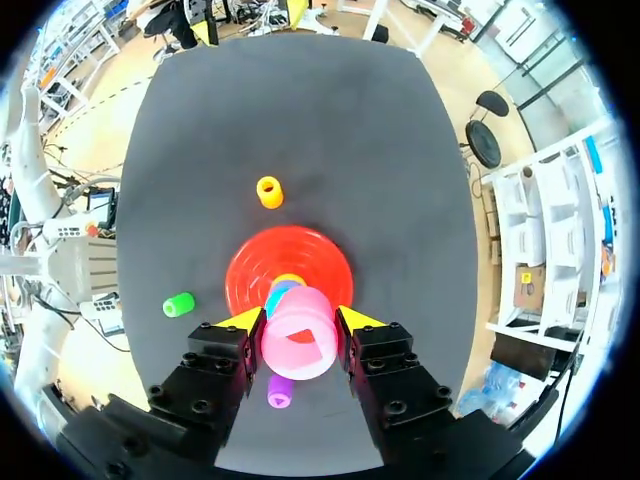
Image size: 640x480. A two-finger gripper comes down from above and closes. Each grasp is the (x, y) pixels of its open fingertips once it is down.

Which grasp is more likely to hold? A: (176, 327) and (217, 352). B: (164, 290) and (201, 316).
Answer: B

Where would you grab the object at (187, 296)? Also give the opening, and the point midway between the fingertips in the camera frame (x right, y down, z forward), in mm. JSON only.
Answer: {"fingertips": [[174, 288], [188, 319]], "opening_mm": 48, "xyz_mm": [-177, 98, 246]}

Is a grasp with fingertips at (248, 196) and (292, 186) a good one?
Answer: Yes

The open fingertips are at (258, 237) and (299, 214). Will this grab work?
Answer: No

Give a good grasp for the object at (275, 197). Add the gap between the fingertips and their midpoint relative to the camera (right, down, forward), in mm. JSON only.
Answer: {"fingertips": [[253, 202], [288, 188]], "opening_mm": 48, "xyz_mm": [-48, -50, 270]}

